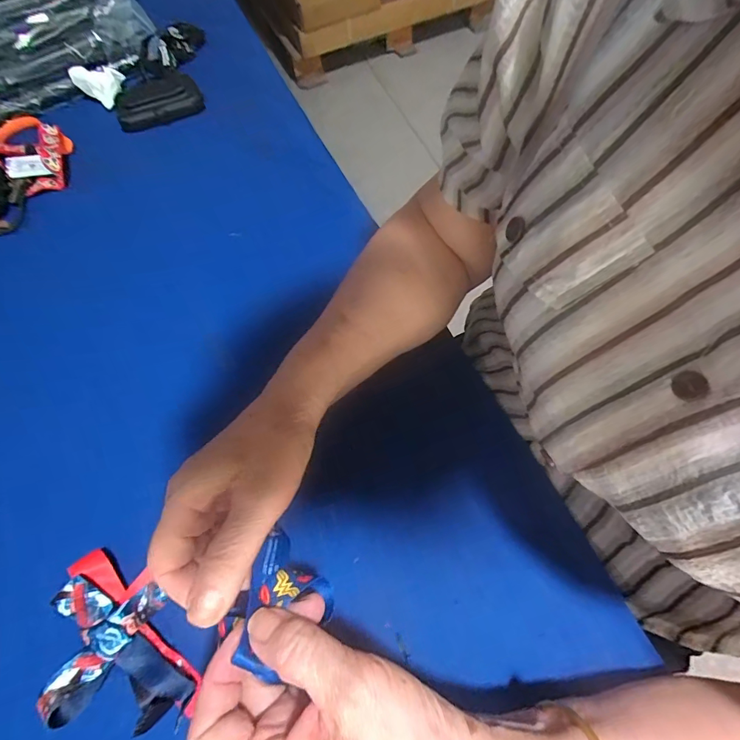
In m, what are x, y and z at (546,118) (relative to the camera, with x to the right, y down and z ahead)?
(0.089, -0.126, 0.204)

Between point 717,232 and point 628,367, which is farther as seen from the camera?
point 628,367

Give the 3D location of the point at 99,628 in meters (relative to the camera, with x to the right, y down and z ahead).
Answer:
(-0.174, 0.166, 0.261)

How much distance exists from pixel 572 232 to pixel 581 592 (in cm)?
24.3

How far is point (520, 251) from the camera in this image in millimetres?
207

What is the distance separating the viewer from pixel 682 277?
16.7 cm

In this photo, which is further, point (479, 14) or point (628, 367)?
point (479, 14)

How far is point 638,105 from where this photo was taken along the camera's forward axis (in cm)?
15.9

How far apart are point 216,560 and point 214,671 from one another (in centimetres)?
5.1

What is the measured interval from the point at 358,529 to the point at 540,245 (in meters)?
0.234

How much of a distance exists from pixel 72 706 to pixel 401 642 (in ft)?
0.664

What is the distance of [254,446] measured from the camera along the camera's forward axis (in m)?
0.226

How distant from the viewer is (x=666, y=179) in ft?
0.517

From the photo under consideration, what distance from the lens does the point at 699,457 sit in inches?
6.40

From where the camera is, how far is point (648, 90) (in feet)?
0.511

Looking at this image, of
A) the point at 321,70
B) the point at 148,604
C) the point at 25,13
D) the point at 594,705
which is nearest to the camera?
the point at 594,705

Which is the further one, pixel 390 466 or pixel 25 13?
pixel 25 13

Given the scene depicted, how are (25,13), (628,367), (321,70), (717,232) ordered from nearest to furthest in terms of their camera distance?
1. (717,232)
2. (628,367)
3. (25,13)
4. (321,70)

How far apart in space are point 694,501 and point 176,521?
24.4 centimetres

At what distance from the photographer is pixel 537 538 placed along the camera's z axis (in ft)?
0.998

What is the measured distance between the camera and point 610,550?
0.294 meters

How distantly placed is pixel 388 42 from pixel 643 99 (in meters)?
2.412

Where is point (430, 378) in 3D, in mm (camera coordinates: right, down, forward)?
(61, 9, 412)
